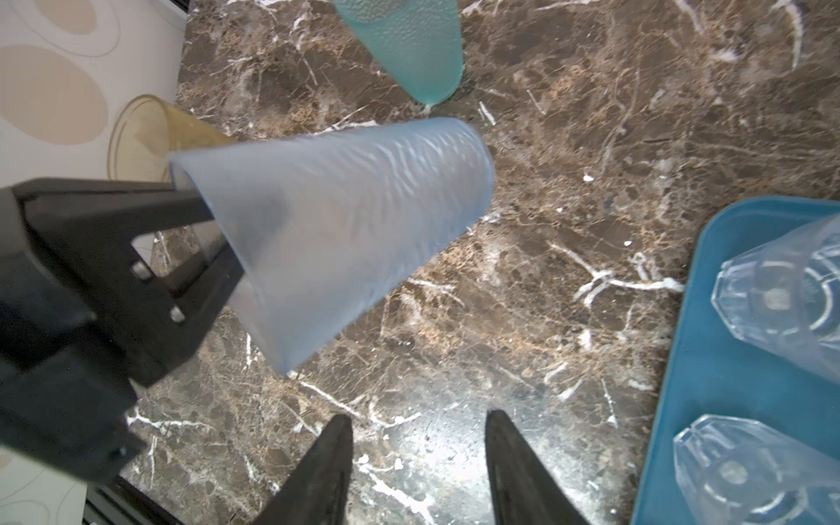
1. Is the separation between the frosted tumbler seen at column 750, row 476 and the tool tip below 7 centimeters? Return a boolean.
false
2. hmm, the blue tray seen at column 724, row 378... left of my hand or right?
right
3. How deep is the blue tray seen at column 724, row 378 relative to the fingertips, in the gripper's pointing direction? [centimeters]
8.6 centimeters
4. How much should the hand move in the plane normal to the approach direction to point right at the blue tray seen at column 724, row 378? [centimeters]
right 20.9 centimeters / down 6.9 centimeters
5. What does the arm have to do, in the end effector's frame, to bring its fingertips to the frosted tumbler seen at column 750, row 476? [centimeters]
right 15.8 centimeters / down 6.1 centimeters / forward 2.2 centimeters
